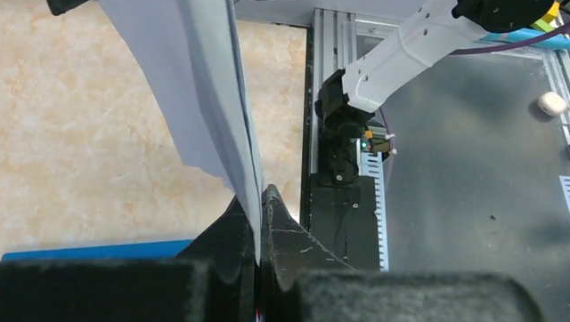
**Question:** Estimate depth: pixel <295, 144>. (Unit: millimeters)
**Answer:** 696mm

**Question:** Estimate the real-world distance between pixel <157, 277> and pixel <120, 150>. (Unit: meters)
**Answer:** 0.664m

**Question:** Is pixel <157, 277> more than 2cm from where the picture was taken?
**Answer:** yes

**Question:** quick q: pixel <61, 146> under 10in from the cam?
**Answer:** no

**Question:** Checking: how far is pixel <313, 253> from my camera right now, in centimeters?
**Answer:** 8.4cm

